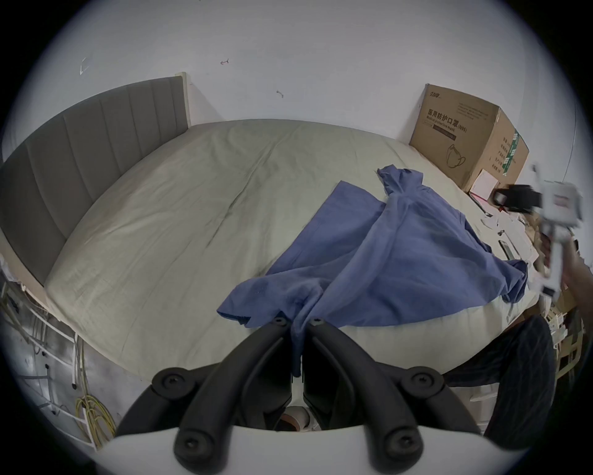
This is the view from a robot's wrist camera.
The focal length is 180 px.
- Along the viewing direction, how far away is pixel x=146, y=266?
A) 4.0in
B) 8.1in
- B
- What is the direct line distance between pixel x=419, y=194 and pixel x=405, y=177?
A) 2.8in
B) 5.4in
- A
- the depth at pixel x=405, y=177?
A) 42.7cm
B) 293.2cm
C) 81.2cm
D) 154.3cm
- A
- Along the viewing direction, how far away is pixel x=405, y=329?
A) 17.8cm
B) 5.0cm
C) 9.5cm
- A
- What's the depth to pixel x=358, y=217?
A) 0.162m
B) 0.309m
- B
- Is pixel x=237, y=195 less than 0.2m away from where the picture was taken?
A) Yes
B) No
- B
